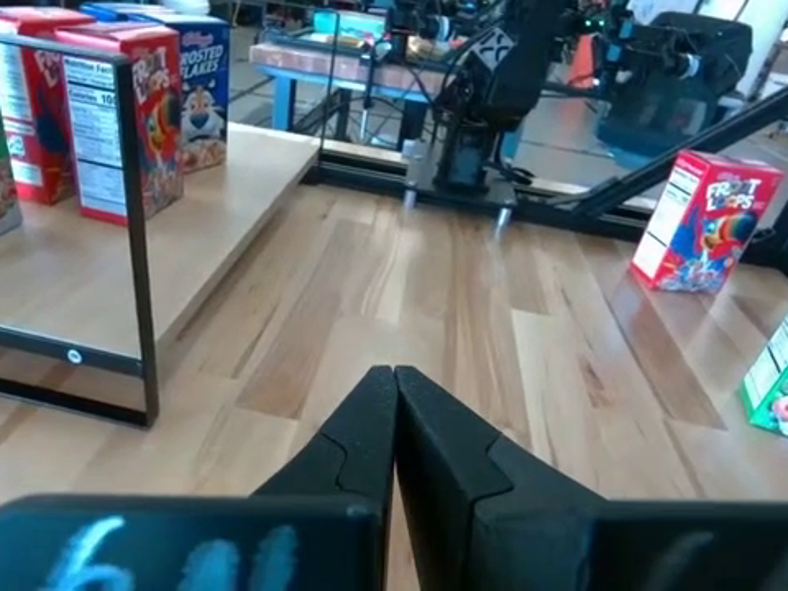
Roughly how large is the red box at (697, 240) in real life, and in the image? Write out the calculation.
Real span ≈ 12.2 cm
Endpoints: (675, 289), (734, 159)
Apparent span = sqrt((734 - 675)^2 + (289 - 159)^2) = 143 px
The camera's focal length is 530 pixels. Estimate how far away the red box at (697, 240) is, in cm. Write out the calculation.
Distance = focal length * real span / apparent span = 530 * 12.2 / 143 = 45.2 cm
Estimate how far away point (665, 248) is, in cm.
48.0
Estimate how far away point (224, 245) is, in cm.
36.7
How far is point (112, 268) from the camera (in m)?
0.322
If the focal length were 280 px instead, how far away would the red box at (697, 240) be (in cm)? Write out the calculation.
Distance = focal length * real span / apparent span = 280 * 12.2 / 143 = 23.9 cm
